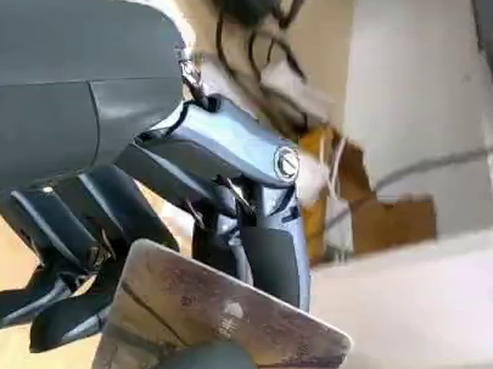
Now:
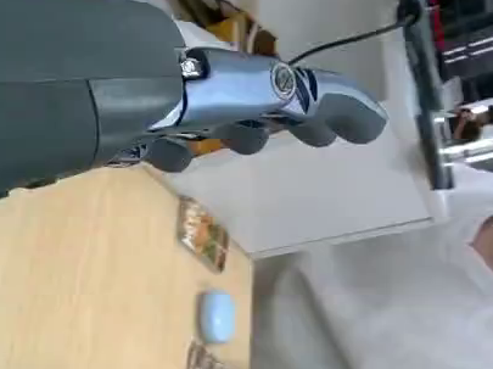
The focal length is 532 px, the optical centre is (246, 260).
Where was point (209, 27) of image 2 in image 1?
[298, 142]
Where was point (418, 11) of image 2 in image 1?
out of view
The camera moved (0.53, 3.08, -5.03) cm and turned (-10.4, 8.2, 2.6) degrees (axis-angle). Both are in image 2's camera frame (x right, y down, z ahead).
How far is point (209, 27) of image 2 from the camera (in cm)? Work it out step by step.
Match in image 1: (298, 142)
Lens distortion: small
Without the rotation = (298, 142) rotated by (10.4, -8.2, -2.6) degrees = (214, 35)
Shift in y = 35 − 27 = 8 px, too small to triangulate
Depth by eye ≈ 65.5 cm
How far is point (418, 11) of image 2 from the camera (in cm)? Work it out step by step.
Match in image 1: out of view, so can't triangulate
Depth by eye ≈ 45.7 cm
